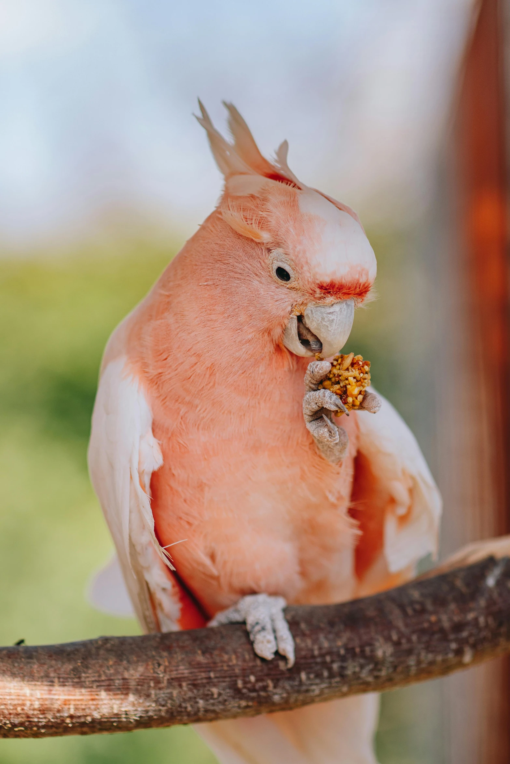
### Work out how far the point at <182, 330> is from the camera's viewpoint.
0.295 m

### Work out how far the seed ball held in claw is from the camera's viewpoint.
0.261 m

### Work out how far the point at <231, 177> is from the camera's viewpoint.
0.281 m

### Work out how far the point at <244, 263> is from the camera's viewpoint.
0.278 m

